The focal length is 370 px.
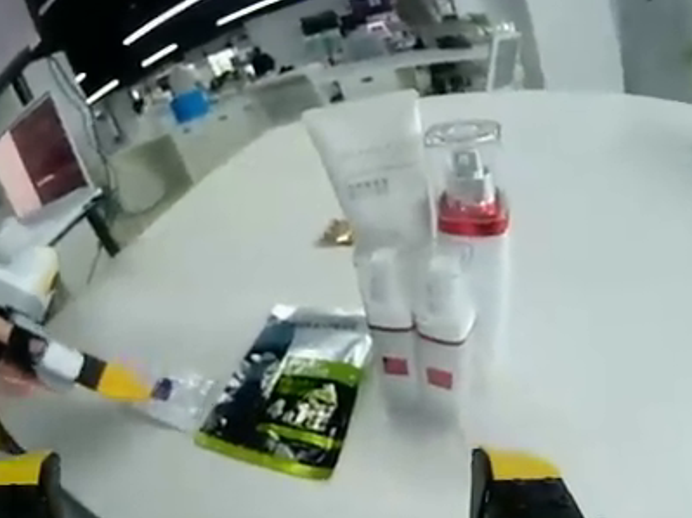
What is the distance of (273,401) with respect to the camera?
25.9 cm

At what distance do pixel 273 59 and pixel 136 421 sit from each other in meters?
4.859

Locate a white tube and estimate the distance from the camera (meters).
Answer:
(373, 177), 0.191 meters

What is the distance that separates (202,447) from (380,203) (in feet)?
0.707

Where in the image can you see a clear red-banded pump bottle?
(472, 234)

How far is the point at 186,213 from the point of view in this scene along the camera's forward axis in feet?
2.318

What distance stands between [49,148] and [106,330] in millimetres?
416

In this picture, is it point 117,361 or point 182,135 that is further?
point 182,135

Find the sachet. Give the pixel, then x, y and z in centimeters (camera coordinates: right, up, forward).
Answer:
[179,395], at (-14.5, -12.2, 28.6)

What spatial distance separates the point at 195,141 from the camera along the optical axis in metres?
2.663

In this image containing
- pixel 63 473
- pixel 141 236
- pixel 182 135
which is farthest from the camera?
pixel 182 135

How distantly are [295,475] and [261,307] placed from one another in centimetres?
19.5

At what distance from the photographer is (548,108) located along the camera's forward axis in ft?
2.391

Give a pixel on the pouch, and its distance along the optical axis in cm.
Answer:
[292,390], 26.4 cm

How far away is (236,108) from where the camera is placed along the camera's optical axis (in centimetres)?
249.4

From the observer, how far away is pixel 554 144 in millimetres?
547

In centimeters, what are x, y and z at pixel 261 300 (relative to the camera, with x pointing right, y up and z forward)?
(-9.0, -4.4, 38.0)

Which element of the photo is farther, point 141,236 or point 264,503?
point 141,236

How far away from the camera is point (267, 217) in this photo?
56.5cm

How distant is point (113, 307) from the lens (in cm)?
46.0

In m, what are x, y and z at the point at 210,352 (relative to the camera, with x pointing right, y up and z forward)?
(-0.128, -0.090, 0.328)
